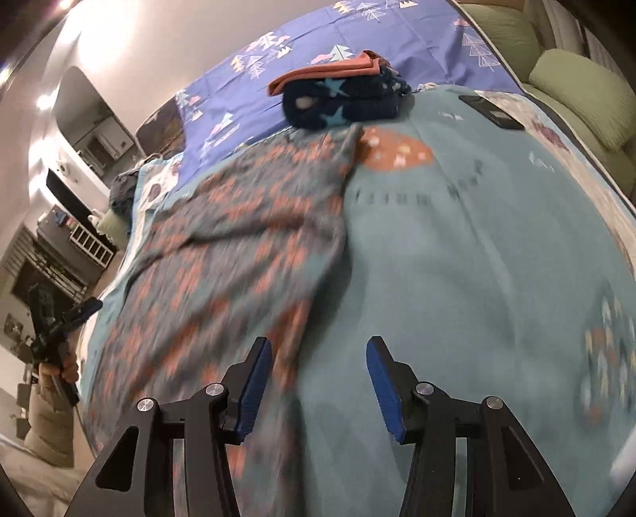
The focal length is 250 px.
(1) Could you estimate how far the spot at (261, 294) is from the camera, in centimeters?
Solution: About 18.6 centimeters.
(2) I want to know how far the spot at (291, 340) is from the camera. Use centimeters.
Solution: 14.8 centimeters from the camera.
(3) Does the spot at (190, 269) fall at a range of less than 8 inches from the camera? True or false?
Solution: False.
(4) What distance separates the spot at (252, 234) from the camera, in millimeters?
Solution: About 242 millimeters from the camera.
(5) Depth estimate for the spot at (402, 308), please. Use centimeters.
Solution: Around 14.1 centimeters.
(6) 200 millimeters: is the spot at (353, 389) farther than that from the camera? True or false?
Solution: False.
